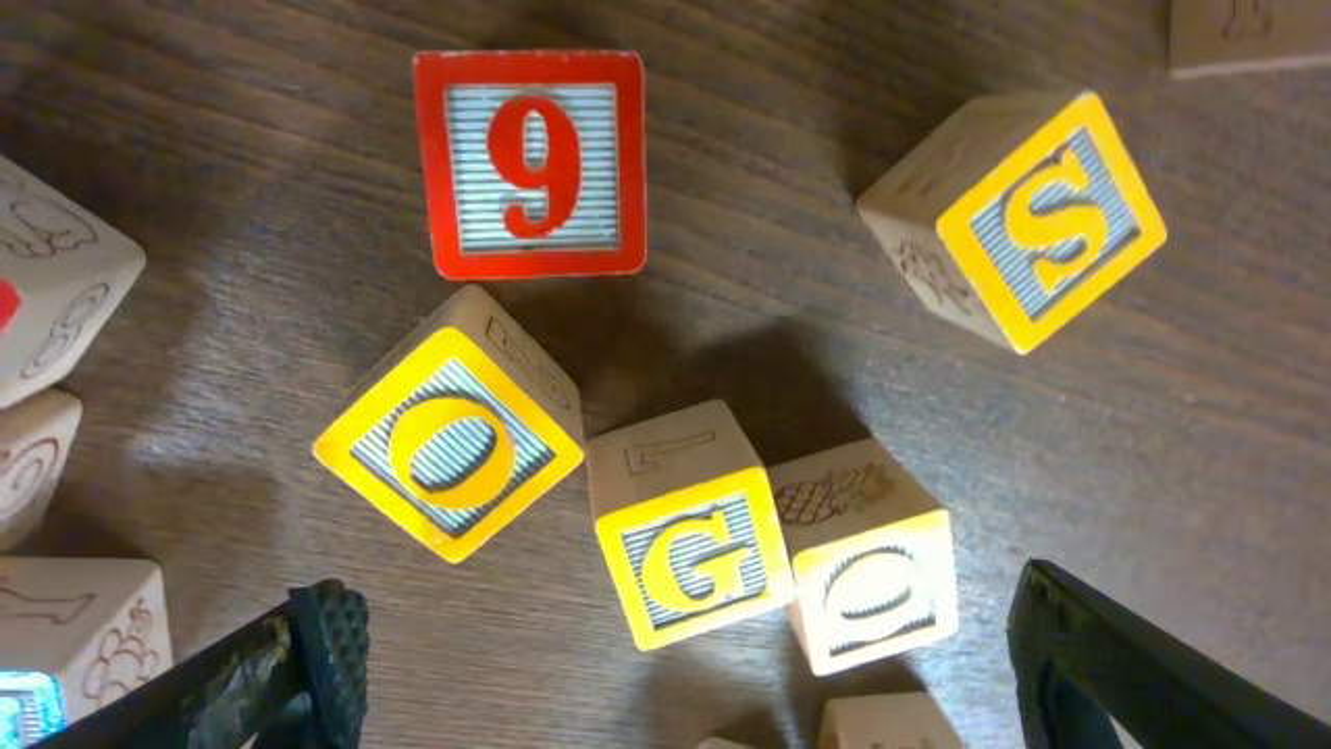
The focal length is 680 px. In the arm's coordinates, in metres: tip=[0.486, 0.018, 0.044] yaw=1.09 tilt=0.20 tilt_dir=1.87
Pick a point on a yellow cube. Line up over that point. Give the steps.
Yellow cube: at (681, 492)
Where the gripper would land: (643, 536)
Error right in the picture ~ 0.007 m
Error up in the picture ~ 0.008 m
Picture right, in the arm's axes = (cos(yaw), sin(yaw)) = (cos(1.09), sin(1.09)) = (0.462, 0.887)
Picture up, in the arm's axes = (-sin(yaw), cos(yaw)) = (-0.887, 0.462)
Move = error right * picture right + error up * picture up = 0.007 * (0.462, 0.887) + 0.008 * (-0.887, 0.462) = (-0.004, 0.010) m
Target = tip + move = (0.486, 0.018) + (-0.004, 0.010) = (0.482, 0.028) m
Distance to move = sqrt((-0.004)**2 + 0.010**2) = 0.011 m
Lined up before moving (within 0.02 m)? 0.011 < 0.02, so yes
